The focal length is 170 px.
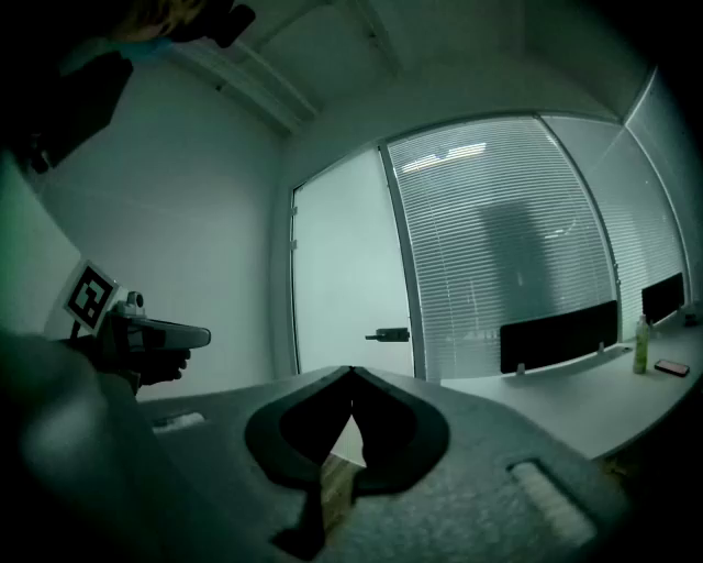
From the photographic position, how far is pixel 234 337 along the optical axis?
106.1 cm

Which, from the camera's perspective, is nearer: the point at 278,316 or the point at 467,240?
the point at 467,240

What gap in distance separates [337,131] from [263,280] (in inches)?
60.91

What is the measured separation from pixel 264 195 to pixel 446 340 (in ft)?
6.264

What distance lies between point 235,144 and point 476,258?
87.34 inches

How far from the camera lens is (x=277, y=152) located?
1590 millimetres

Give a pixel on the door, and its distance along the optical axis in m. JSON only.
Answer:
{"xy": [345, 275], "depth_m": 1.050}

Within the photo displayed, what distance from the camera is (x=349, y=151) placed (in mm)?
1128

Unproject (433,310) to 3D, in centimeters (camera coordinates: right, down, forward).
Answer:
(40.2, 14.6, 77.5)

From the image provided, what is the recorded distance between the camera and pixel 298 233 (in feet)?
4.334

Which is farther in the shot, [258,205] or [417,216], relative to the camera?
[258,205]

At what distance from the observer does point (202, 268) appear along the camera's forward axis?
3.085ft

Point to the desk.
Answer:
[570,397]

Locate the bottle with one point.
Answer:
[640,343]

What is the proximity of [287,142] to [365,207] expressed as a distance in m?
1.689

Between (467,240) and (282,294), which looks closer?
(467,240)

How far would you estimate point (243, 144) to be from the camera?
1226mm

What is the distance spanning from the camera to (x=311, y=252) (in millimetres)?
1220

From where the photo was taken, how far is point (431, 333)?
76.3cm

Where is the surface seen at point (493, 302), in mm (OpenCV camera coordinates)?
(662, 101, 638)
